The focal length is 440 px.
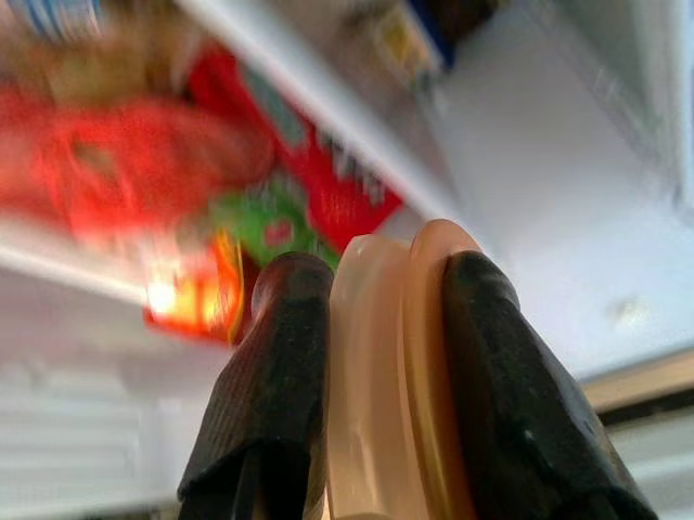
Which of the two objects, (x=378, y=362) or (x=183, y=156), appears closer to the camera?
(x=378, y=362)

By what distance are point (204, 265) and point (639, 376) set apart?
1.095 feet

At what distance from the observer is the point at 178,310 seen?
0.317m

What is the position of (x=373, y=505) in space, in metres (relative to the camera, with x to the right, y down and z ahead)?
(0.003, 0.035, 0.063)

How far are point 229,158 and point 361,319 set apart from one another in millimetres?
230

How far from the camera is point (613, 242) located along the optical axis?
355 millimetres

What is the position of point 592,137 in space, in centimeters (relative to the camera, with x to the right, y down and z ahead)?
(21.1, -10.8, 38.1)

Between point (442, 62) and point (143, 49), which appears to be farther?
point (442, 62)

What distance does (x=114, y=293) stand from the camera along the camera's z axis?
34.6 centimetres

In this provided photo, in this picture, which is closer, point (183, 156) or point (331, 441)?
point (331, 441)

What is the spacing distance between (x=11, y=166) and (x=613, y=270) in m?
0.414

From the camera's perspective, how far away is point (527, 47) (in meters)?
0.441

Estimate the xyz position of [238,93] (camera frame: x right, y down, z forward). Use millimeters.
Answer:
(-75, -112, 294)

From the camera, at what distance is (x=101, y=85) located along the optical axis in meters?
0.251

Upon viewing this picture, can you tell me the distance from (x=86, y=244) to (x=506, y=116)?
1.246ft

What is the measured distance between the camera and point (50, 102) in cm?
24.1

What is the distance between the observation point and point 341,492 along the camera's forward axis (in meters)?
0.064

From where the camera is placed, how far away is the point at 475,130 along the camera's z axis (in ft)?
1.461

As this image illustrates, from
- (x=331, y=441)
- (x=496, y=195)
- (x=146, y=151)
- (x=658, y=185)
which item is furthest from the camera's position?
(x=496, y=195)

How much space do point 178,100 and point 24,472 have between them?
0.422m

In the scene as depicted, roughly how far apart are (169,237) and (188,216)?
0.019 metres

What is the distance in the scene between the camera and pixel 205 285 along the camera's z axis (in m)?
0.319

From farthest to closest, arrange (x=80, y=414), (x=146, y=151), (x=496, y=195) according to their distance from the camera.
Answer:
(x=80, y=414), (x=496, y=195), (x=146, y=151)
